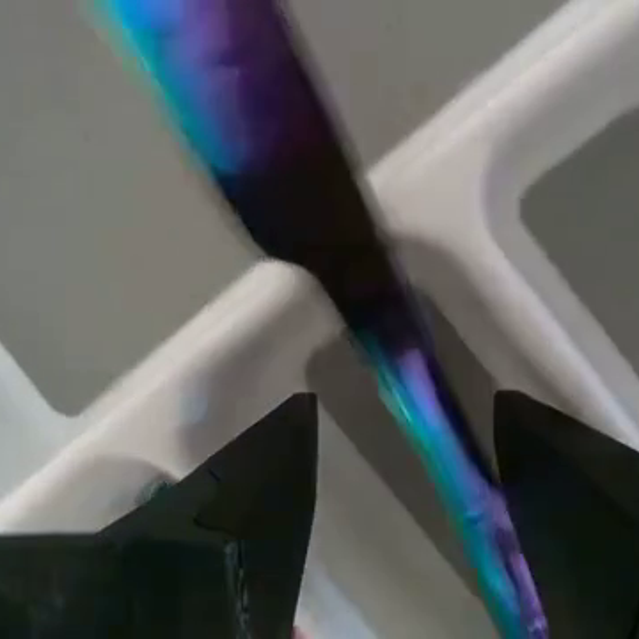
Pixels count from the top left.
From the fingertips, the distance to the slim utensil at 316,197 comes to 0.05 m.
